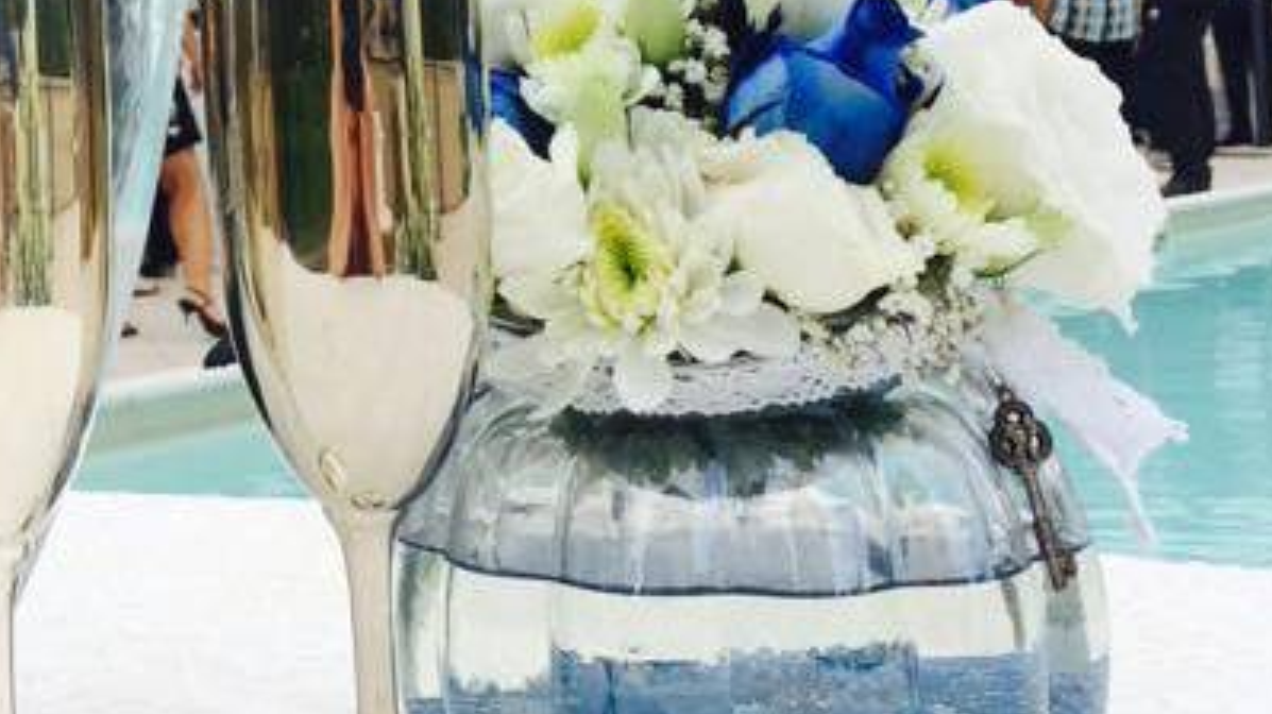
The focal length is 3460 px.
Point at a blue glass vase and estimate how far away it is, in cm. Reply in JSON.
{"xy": [757, 655], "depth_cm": 77.0}
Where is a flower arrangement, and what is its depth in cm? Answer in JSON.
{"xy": [779, 151], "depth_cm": 77.0}
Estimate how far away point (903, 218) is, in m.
0.776
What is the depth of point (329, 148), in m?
0.731
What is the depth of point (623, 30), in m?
0.791
